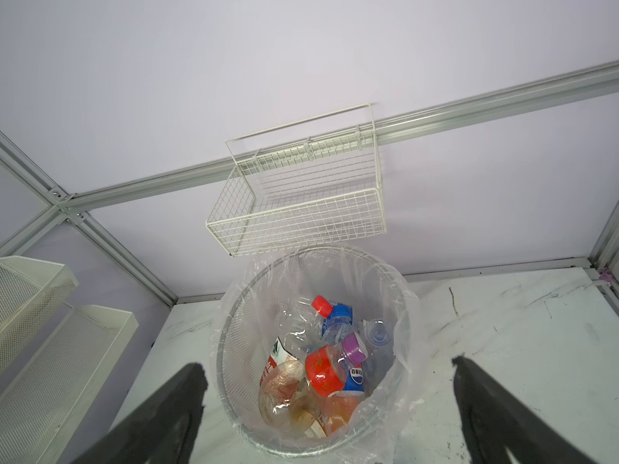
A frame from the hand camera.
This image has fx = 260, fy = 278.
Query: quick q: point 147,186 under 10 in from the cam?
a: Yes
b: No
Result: b
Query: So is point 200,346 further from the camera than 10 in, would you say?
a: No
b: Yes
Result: b
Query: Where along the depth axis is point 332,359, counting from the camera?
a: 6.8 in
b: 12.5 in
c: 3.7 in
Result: b
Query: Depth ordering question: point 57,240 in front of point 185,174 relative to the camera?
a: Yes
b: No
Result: b
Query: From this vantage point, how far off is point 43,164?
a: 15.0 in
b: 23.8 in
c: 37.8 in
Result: b
